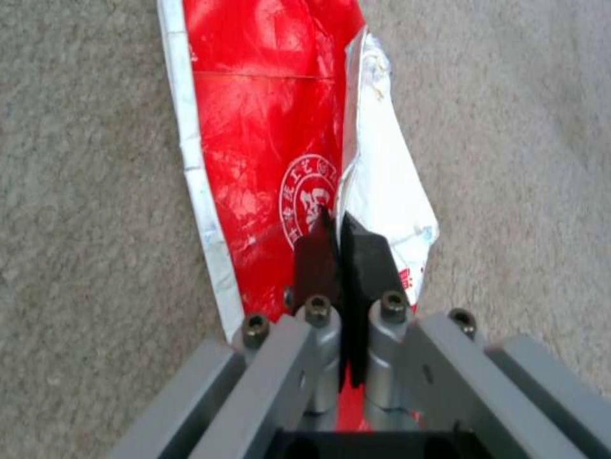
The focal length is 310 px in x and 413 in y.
Prompt: How distant is the spot at pixel 417,99 from the flat red packet at pixel 254,128?
(A) 353 millimetres (B) 189 millimetres (C) 660 millimetres (D) 101 millimetres
Response: D

Prompt: What is the depth value of the flat red packet at pixel 254,128?
(A) 260 millimetres (B) 129 millimetres (C) 523 millimetres
Response: B

Prompt: Compute the depth of the spot at pixel 531,187 in camera coordinates.
(A) 208 millimetres (B) 120 millimetres
Response: A

